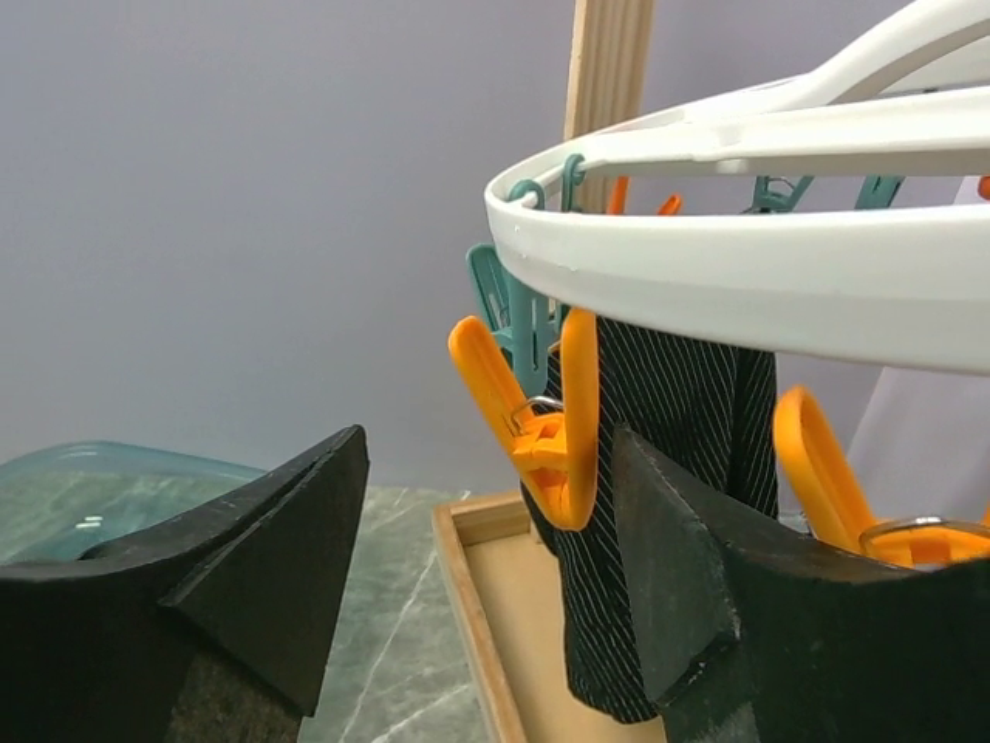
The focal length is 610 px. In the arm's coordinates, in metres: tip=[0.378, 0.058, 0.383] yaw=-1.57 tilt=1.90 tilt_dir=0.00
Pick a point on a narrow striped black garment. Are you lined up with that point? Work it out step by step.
Narrow striped black garment: pixel (696, 398)
Going straight down, the gripper lands at: (485, 444)
Error right in the picture ≈ 0.110 m
Error up in the picture ≈ 0.165 m
Picture right, in the arm's axes = (cos(yaw), sin(yaw)) = (cos(-1.57), sin(-1.57)) = (0.001, -1.000)
Picture up, in the arm's axes = (-sin(yaw), cos(yaw)) = (1.000, 0.001)
Move = error right · picture right + error up · picture up = 0.110 · (0.001, -1.000) + 0.165 · (1.000, 0.001) = (0.165, -0.110) m
Target = tip + move = (0.378, 0.058) + (0.165, -0.110) = (0.543, -0.052) m
Distance to move = √(0.165² + (-0.110)²) = 0.198 m
Lined up (within 0.02 m)? 0.198 ≥ 0.02, so no
